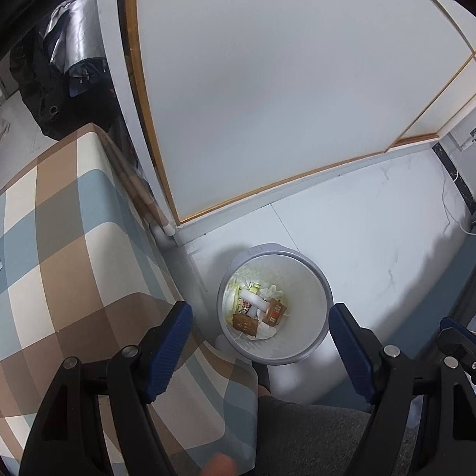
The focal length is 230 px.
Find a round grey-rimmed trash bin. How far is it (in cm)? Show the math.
Location: (324, 293)
Edge pixels: (265, 364), (283, 246)
Apparent size = √((283 - 265)² + (364 - 246)²) = 119 px
True size ≈ 20.1 cm
Distance from the camera = focal length · true size / apparent size = 230 · 20.1 / 119 = 38.8 cm
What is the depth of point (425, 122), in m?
0.614
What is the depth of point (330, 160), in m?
0.576
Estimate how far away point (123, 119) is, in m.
0.172
